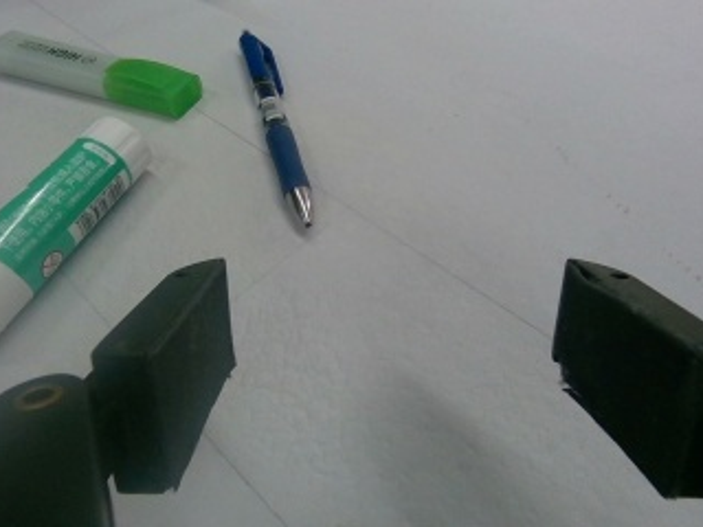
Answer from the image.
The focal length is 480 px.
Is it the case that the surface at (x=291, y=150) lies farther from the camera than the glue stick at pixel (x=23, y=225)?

Yep.

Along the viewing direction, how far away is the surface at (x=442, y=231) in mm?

181 mm.

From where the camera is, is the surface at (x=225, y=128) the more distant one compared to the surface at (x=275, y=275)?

Yep.

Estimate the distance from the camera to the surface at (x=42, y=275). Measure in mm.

155 mm.

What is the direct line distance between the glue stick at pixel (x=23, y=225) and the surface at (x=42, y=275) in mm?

17 mm.

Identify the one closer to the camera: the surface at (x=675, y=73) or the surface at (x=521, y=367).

The surface at (x=521, y=367).

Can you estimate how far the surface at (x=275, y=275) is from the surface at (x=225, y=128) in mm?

90 mm.

